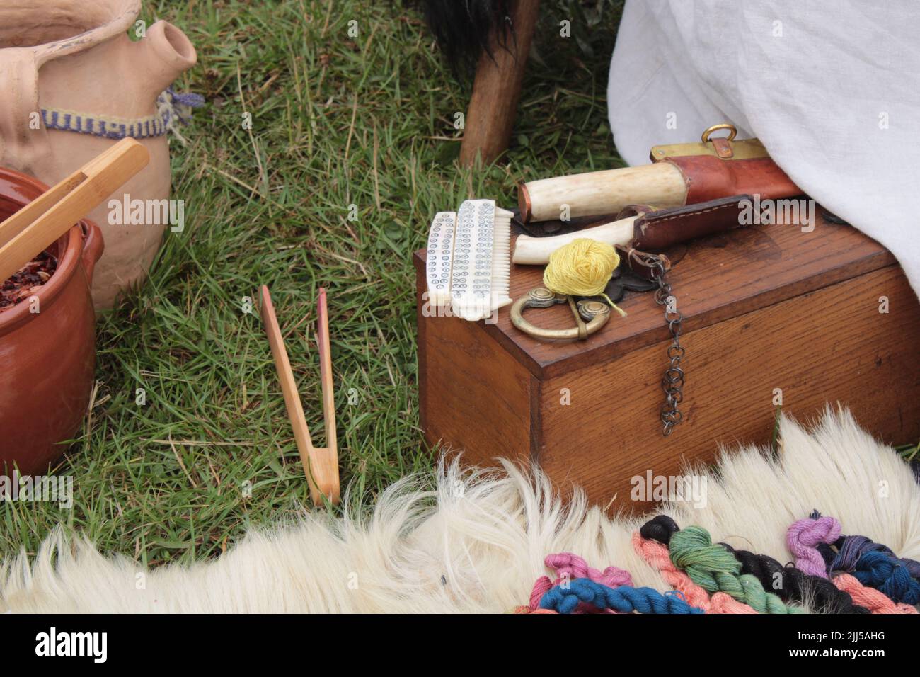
(1) What's the length of the vector from the blue yarn skein @ (612, 599) to the black yarn skein @ (767, 573)? Answer in a sentence.
Solution: The real-world distance between the blue yarn skein @ (612, 599) and the black yarn skein @ (767, 573) is approximately 4.4 in.
(2) From the camera's point of view, which is nearer: the wooden tongs @ (309, 454) or the blue yarn skein @ (612, 599)? Answer in a sentence.
Solution: Comparing how far the wooden tongs @ (309, 454) and the blue yarn skein @ (612, 599) are from the camera, the nearer is the blue yarn skein.
(3) Let's figure out how wide the green yarn skein @ (721, 571) is. Answer in a sentence.
Solution: The real-world width of the green yarn skein @ (721, 571) is close to 1.1 in.
(4) How wide does the hand have to open to take the metal chain @ (674, 349)? Answer in a sentence.
Solution: The metal chain @ (674, 349) is roughly 0.4 in across.
